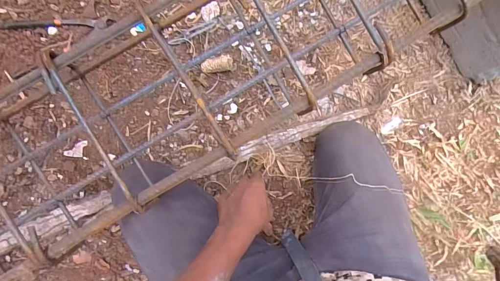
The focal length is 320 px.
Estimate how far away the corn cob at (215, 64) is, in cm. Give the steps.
Endpoints: (200, 66), (233, 61)
Real size ≈ 7.3 cm
Apparent size = √((233 − 200)² + (66 − 61)²) = 33 px
Distance = focal length × real size ÷ apparent size = 320 × 7.3 ÷ 33 = 70.8 cm
